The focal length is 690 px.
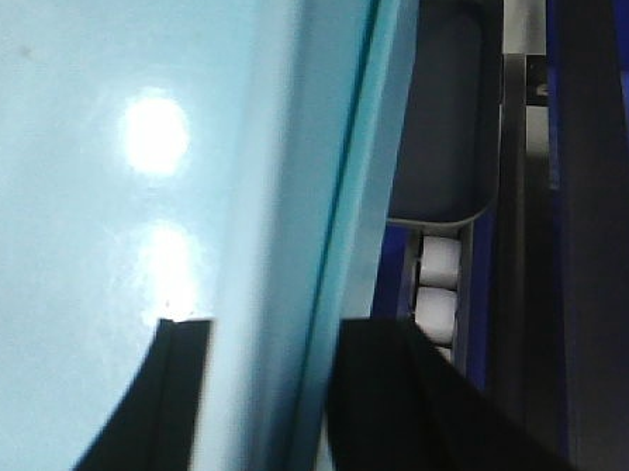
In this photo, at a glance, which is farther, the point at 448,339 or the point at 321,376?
the point at 448,339

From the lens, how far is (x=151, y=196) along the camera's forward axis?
0.623 ft

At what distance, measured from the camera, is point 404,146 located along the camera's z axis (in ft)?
1.579

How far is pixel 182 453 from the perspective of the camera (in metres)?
0.082

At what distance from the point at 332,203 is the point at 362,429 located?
3.8cm

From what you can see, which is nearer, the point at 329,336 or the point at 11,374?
the point at 329,336

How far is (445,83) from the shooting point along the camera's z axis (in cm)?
50.6

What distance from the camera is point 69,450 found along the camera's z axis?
0.196 meters

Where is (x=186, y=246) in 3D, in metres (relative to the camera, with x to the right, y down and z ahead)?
(-0.035, 0.003, 0.188)

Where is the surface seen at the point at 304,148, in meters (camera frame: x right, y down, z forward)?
(-0.001, -0.012, 0.093)

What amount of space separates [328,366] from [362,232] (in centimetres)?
3.2

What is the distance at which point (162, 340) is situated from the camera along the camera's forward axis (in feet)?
0.327

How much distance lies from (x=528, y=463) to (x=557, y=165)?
0.380 m

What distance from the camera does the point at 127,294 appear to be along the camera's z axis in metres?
0.190

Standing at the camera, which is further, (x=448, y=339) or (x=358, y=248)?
(x=448, y=339)

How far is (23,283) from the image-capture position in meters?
0.196

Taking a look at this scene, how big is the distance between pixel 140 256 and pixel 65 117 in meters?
0.047

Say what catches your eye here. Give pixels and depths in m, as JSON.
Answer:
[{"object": "black tray", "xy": [445, 100], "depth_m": 0.499}]
